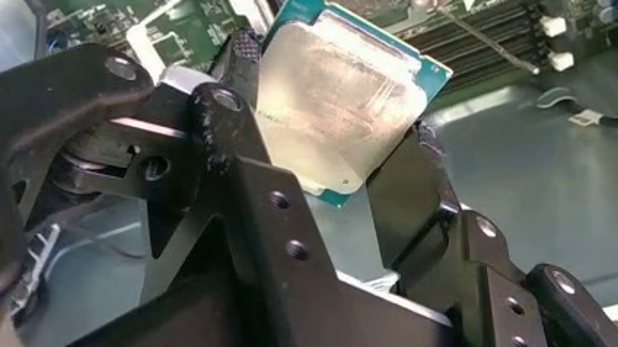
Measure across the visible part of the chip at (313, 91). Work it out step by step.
True size ≈ 4.2 cm
Opposite edges: (260, 60), (399, 142)
Apparent size = sqrt((399 - 260)^2 + (142 - 60)^2) = 161 px
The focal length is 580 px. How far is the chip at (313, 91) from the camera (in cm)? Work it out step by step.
Depth = focal length * true size / apparent size = 580 * 4.2 / 161 = 15.1 cm
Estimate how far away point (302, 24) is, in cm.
13.2
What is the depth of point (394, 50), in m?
0.138
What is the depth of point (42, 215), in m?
0.093
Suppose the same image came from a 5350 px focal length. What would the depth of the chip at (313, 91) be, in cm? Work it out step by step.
Depth = focal length * true size / apparent size = 5350 * 4.2 / 161 = 139.6 cm
